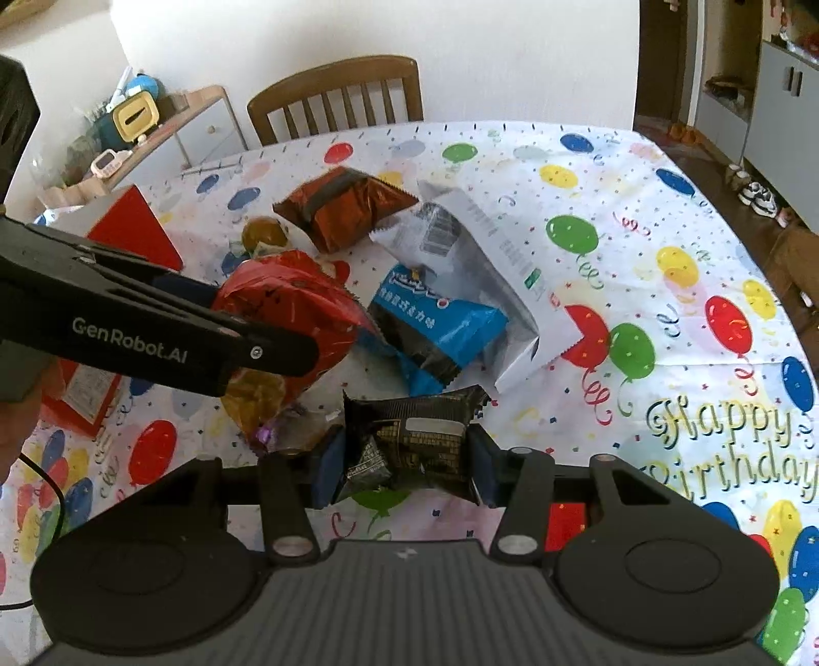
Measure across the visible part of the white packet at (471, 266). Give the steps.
True span ≈ 11.0 cm
Edge pixels: (419, 203), (550, 361)
Span in pixels = sqrt((550 - 419)^2 + (361 - 203)^2) = 205 px
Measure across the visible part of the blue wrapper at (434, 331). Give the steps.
True span ≈ 6.6 cm
Edge pixels: (384, 280), (467, 365)
Span in pixels = sqrt((467 - 384)^2 + (365 - 280)^2) = 119 px
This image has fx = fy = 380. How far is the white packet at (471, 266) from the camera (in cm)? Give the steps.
Distance from the camera = focal length * true span / span in pixels = 380 * 11.0 / 205 = 20.4 cm
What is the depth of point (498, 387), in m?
0.191
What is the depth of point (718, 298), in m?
0.209
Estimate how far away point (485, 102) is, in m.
0.918
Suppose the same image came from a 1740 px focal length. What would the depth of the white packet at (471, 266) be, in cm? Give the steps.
Distance from the camera = focal length * true span / span in pixels = 1740 * 11.0 / 205 = 93.4 cm
